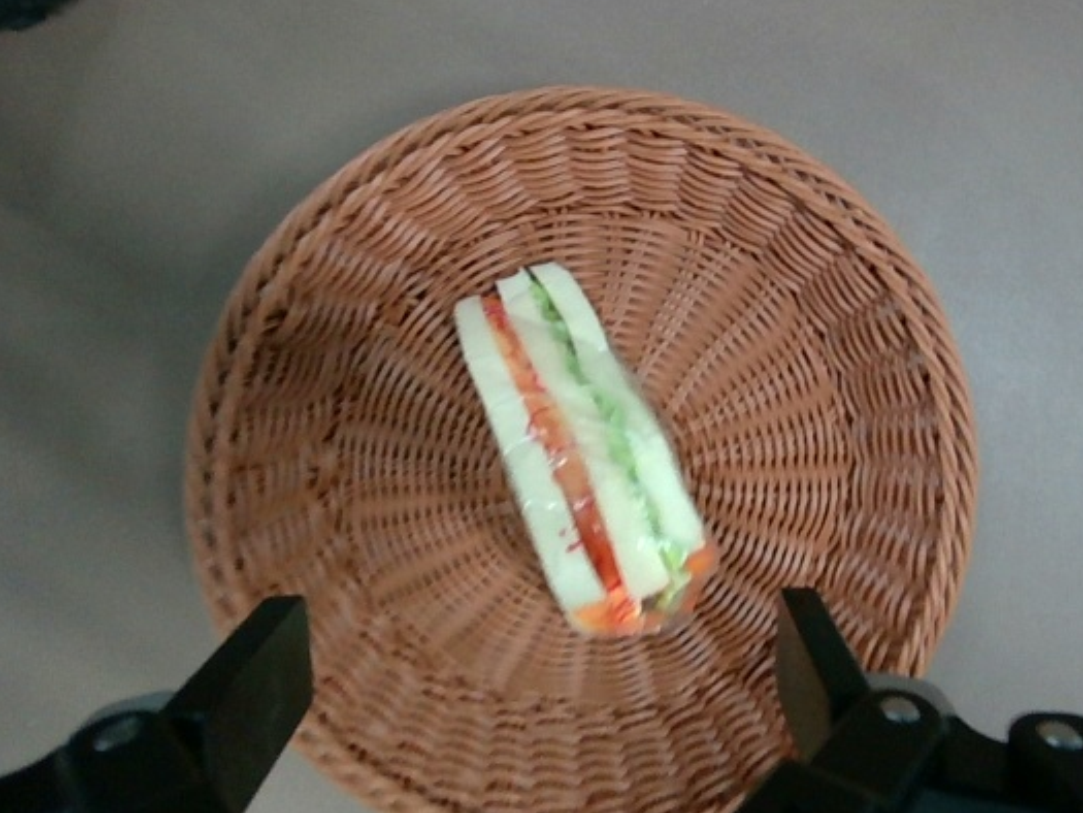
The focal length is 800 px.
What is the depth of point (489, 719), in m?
0.34
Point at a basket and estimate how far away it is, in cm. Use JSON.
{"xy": [359, 446], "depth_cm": 32.9}
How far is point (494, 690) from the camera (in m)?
0.34
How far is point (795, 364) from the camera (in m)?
0.34
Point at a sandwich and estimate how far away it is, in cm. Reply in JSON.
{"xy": [582, 469], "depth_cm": 24.4}
